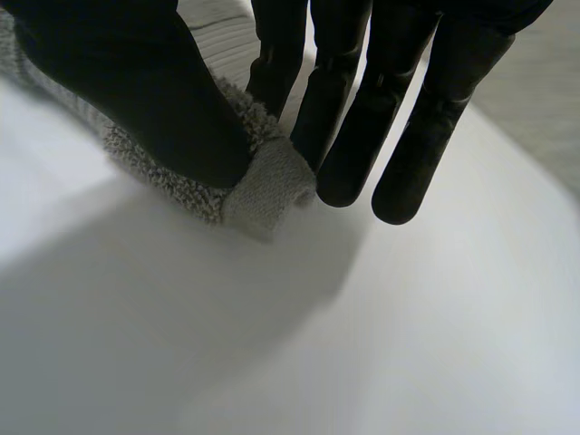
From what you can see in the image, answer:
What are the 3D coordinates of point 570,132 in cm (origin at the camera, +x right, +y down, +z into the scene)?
(39.2, -11.3, 48.9)

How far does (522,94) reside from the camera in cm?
49.7

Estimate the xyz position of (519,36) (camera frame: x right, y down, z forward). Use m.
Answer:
(0.310, -0.237, 0.470)

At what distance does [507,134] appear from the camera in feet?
1.730

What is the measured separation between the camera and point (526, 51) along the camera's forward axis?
0.474 meters

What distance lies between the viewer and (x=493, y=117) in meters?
0.527

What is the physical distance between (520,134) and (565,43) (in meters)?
0.122

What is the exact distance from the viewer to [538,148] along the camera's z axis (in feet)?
1.691

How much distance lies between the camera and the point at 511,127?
0.521 meters

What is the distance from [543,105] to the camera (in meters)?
0.490

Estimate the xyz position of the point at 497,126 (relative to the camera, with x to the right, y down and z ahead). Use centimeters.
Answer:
(31.3, -13.1, 52.6)

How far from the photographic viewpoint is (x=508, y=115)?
0.516 meters

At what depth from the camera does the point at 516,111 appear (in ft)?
1.671
